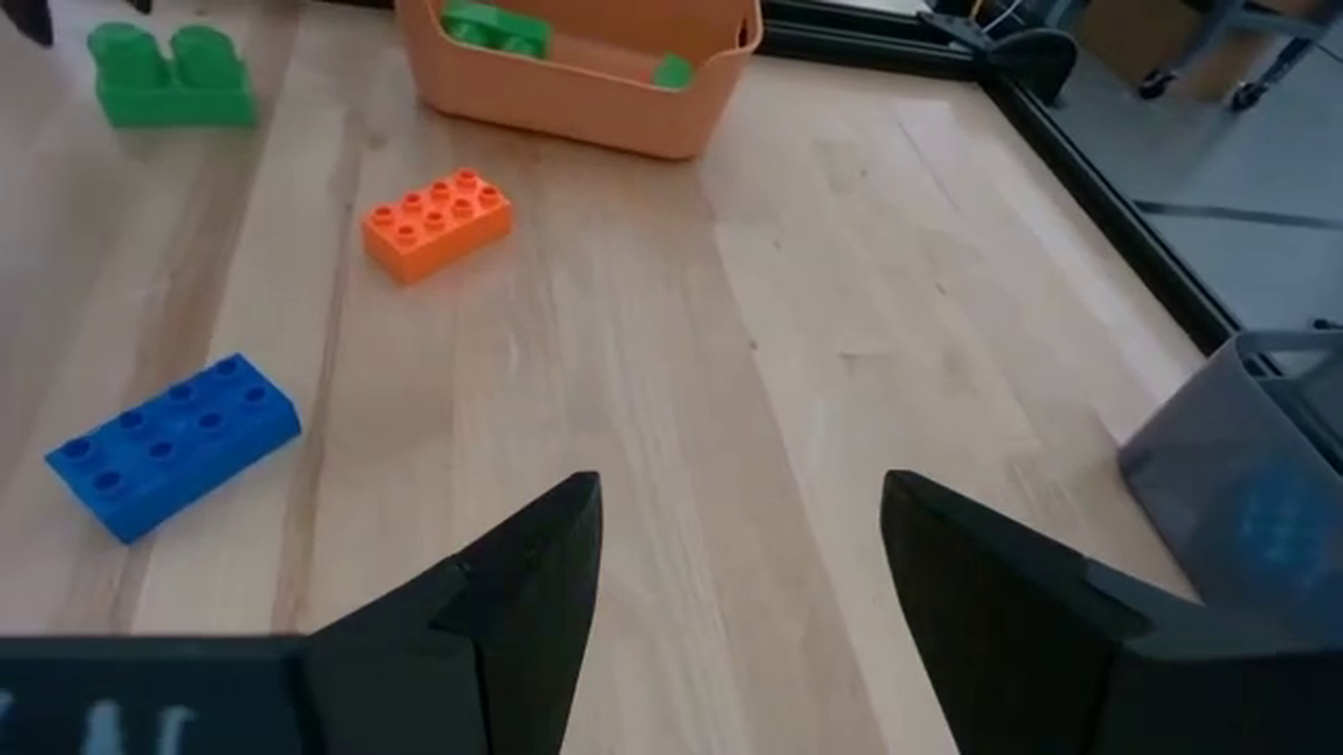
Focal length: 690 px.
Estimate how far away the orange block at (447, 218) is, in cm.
32.3
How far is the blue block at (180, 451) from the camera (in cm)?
23.0
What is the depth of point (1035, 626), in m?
0.068
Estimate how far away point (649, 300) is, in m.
0.339
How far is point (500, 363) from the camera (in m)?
0.296
